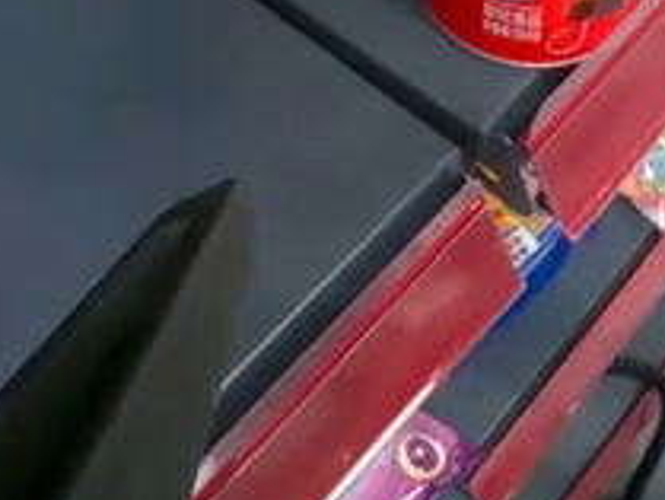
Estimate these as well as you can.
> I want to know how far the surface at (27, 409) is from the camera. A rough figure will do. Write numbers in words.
Ten centimetres.
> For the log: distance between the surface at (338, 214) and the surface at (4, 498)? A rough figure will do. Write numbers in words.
Nineteen centimetres.
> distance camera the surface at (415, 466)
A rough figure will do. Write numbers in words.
Sixty-four centimetres.
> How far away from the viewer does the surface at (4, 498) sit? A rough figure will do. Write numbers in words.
Nine centimetres.
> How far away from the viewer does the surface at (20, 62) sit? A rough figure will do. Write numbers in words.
Thirty centimetres.
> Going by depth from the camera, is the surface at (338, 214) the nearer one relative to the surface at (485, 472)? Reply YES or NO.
YES.
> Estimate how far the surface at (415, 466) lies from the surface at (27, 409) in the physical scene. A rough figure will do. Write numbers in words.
Fifty-six centimetres.
